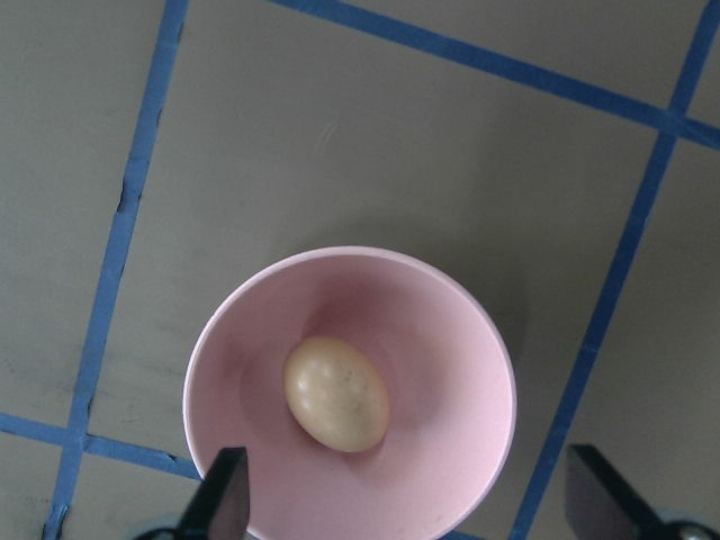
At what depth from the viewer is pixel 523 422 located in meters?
0.272

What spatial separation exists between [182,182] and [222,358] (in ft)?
0.289

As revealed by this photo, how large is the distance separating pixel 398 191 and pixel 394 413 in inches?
4.31

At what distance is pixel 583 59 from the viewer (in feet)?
0.802

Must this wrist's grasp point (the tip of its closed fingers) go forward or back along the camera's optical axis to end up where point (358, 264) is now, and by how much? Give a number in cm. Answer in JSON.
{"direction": "forward", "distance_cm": 4.8}

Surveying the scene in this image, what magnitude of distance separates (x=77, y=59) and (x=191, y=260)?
106 millimetres

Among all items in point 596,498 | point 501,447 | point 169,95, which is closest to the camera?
point 596,498

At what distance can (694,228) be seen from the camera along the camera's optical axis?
0.258m

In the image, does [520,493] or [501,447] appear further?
[520,493]

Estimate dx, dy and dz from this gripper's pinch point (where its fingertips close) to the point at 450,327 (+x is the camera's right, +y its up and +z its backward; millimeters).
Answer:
(26, 33, -67)

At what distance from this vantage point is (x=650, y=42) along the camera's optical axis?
24.4 centimetres

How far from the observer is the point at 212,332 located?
206 mm

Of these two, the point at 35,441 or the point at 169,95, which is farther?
the point at 35,441

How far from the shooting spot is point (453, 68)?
9.60 inches

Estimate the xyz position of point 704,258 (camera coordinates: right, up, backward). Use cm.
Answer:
(17.1, 0.5, -26.0)

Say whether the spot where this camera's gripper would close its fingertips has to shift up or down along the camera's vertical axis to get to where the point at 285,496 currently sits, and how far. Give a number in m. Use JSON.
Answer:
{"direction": "down", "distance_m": 0.043}

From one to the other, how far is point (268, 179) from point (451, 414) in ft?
0.463

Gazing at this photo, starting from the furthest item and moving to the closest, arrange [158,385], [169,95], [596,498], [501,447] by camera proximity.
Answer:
[158,385] > [169,95] > [501,447] > [596,498]

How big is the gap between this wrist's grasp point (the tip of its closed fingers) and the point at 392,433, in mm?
100

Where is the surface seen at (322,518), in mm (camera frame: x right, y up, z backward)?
(-19, -112, -233)

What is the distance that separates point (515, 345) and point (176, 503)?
7.74 inches

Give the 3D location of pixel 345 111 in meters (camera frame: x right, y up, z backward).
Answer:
(-0.009, 0.074, -0.246)

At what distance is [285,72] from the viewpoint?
0.243m

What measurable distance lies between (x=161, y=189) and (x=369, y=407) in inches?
5.63

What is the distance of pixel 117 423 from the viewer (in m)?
0.268

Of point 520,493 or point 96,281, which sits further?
point 520,493

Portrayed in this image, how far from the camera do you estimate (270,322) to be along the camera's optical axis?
0.233 m
